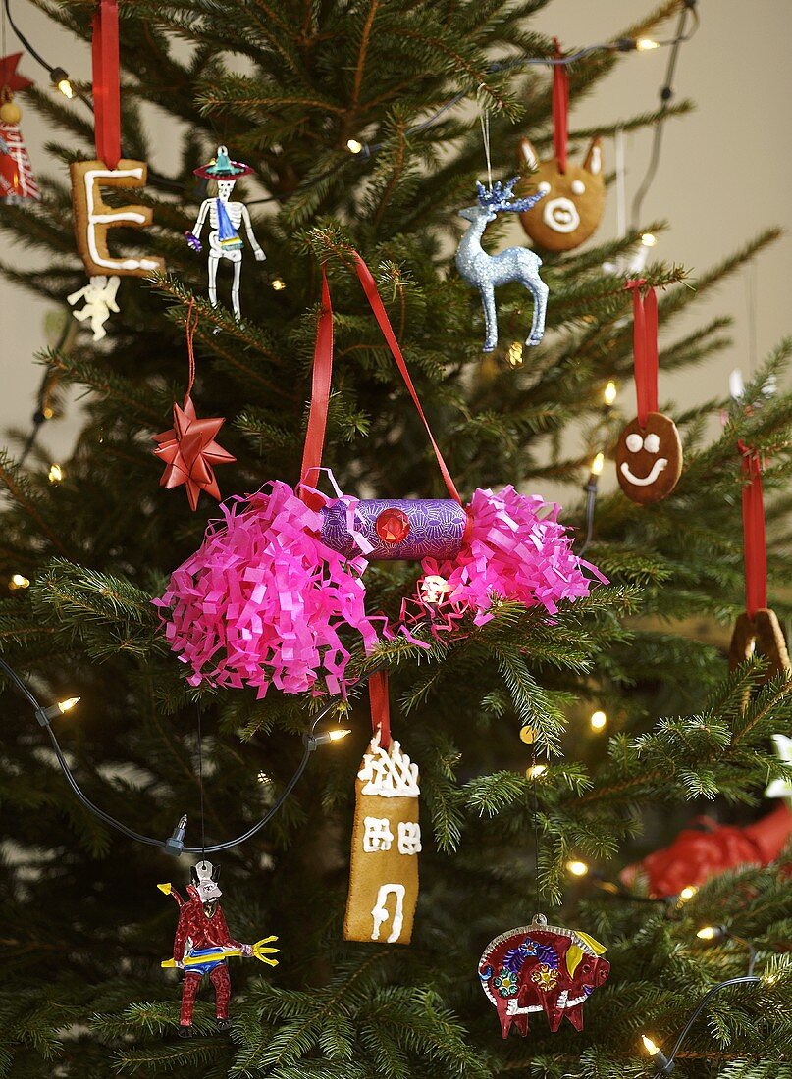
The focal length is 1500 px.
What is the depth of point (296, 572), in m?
0.83
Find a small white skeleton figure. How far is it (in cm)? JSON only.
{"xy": [224, 224], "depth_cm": 96.2}
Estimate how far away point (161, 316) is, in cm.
107.0
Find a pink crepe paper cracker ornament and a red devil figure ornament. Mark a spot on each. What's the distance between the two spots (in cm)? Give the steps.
Pink crepe paper cracker ornament: at (327, 550), depth ≈ 84.5 cm
Red devil figure ornament: at (207, 945), depth ≈ 88.8 cm
Gap across the image ≈ 24.5 cm
Depth gap = 88.8 − 84.5 = 4.3 cm
Straight-line distance = √(gap across the image² + depth gap²) = √(24.5² + 4.3²) = 24.9 cm
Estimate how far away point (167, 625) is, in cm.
88.5
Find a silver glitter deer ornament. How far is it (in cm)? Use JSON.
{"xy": [501, 262], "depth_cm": 96.3}
